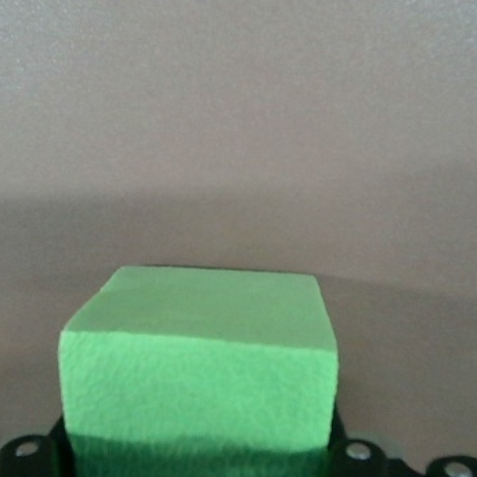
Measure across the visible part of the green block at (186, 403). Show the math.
True size: about 5.9 cm
Edges: (64, 403), (333, 403)
Size in pixels = 333 - 64 = 269 px
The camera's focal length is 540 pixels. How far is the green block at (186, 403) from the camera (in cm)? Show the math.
Distance from the camera = focal length * true size / size in pixels = 540 * 5.9 / 269 = 11.8 cm
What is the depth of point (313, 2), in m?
0.147
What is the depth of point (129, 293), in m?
0.138
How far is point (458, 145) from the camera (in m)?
0.151
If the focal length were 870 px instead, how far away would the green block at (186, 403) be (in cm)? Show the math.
Distance from the camera = focal length * true size / size in pixels = 870 * 5.9 / 269 = 19.1 cm
